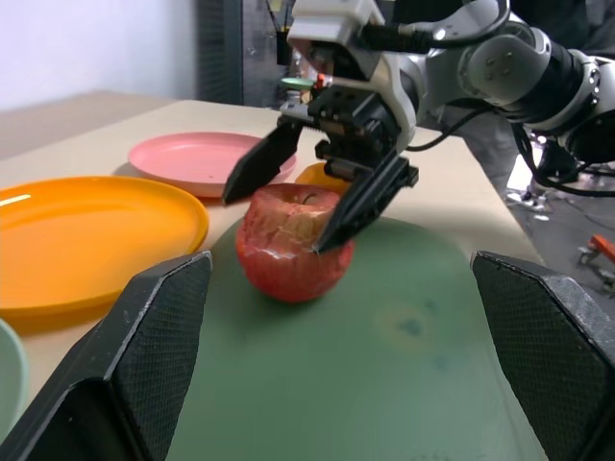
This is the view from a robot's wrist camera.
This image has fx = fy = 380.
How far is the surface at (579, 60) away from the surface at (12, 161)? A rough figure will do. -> About 58 cm.
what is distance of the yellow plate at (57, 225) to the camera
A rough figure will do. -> About 32 cm.
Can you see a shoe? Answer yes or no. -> No.
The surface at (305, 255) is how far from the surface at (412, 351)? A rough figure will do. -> About 9 cm.
